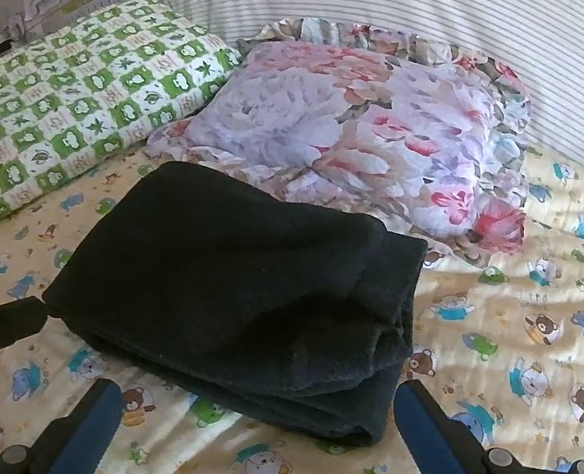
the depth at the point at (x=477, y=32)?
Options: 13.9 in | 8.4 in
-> 13.9 in
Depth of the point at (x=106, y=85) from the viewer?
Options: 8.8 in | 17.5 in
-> 17.5 in
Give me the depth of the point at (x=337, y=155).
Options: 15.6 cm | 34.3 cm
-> 34.3 cm
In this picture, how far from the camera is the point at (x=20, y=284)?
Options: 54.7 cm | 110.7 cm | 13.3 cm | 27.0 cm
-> 27.0 cm
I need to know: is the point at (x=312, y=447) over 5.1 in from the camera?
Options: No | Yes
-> Yes
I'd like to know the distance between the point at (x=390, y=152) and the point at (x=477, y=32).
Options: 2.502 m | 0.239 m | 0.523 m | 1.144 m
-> 0.239 m
